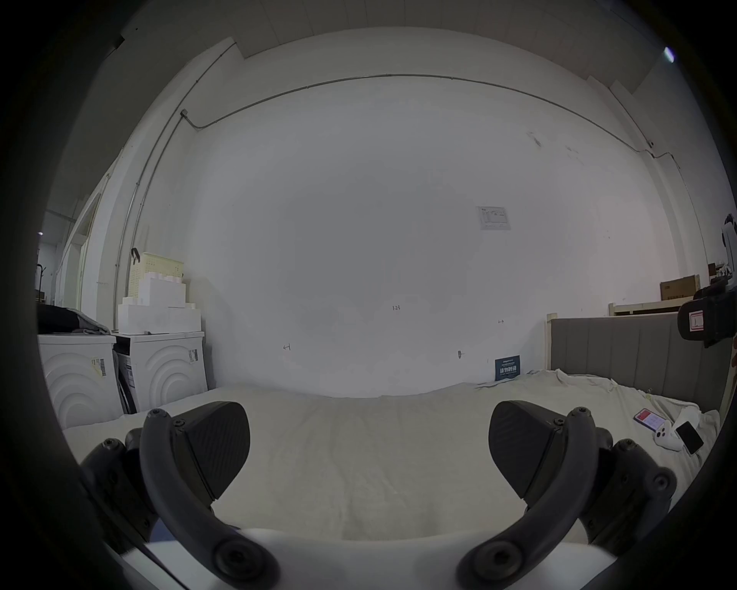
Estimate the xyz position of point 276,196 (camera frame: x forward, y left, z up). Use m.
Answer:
(1.305, 0.633, 0.680)

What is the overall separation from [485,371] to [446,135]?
161.4 cm

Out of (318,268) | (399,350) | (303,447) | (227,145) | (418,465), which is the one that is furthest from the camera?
(227,145)

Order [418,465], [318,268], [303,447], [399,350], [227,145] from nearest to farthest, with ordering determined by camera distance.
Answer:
[418,465] → [303,447] → [399,350] → [318,268] → [227,145]

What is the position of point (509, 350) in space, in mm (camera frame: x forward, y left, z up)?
(1073, -820, -319)

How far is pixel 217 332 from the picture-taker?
4.090 ft

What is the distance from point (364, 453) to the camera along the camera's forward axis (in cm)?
52.5

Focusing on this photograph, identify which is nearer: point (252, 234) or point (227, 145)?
point (252, 234)

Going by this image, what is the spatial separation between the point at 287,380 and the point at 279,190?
48.69 inches

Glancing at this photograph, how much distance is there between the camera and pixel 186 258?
4.414ft

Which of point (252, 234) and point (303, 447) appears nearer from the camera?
point (303, 447)

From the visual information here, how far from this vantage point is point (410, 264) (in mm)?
1179

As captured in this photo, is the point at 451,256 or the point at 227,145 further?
the point at 227,145

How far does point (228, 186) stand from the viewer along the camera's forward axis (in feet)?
4.49

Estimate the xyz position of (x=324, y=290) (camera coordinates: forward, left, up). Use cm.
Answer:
(120.6, 24.9, 3.2)

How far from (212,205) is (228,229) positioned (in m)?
0.35

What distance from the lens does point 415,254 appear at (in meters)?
1.18

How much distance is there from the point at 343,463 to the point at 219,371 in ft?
3.98

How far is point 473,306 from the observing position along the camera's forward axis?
3.685ft

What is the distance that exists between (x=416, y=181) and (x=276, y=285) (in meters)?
1.08

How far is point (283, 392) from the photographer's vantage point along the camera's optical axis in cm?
109.1

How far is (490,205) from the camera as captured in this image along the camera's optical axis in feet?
3.84

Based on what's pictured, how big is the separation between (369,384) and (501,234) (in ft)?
3.88
